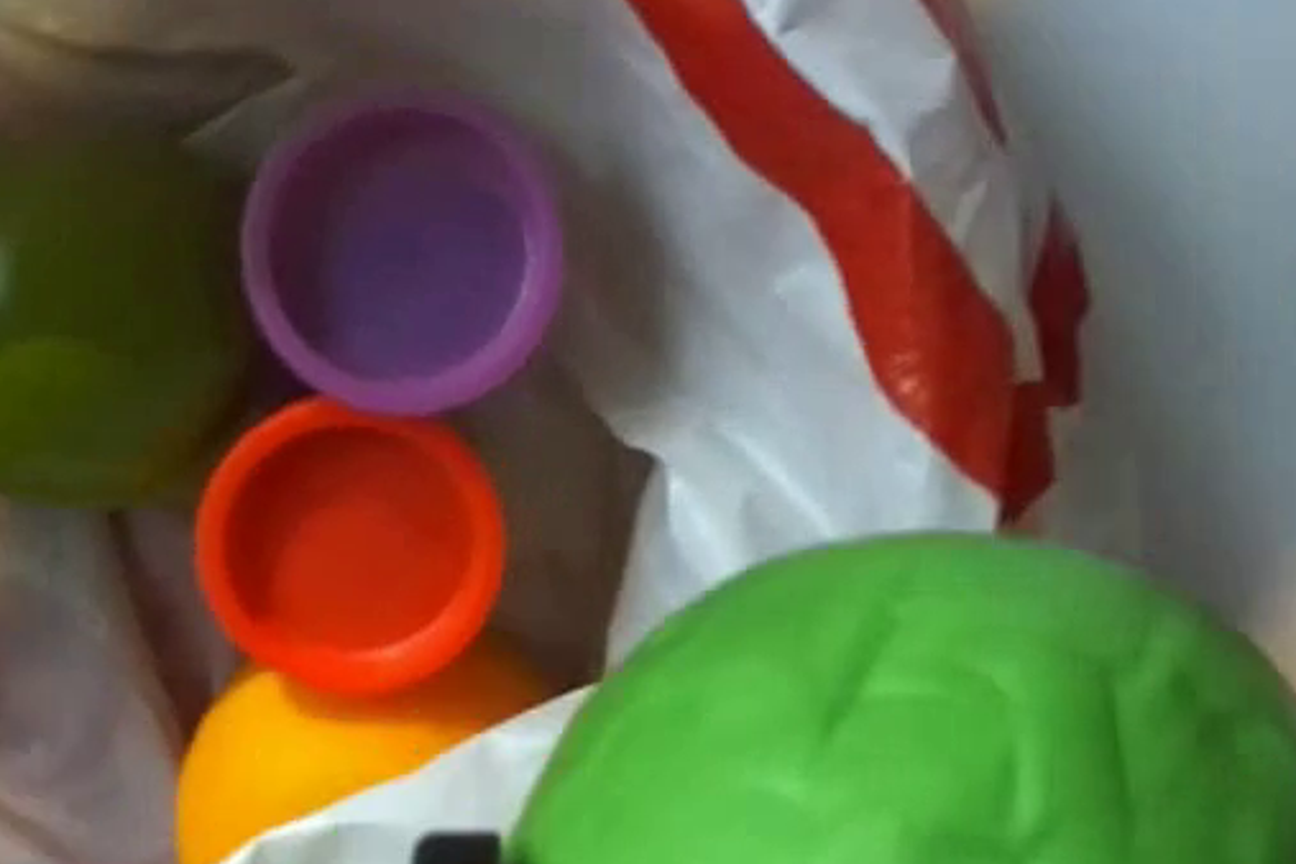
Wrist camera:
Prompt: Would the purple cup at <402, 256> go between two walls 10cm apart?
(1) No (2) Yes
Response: 2

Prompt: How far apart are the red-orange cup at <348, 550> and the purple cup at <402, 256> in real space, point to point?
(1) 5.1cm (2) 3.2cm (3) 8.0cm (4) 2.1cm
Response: 1

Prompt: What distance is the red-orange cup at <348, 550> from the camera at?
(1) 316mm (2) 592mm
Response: 1

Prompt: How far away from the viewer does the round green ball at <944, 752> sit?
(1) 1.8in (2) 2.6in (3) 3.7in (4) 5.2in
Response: 4

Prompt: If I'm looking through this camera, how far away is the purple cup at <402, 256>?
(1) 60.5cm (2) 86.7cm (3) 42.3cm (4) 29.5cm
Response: 4

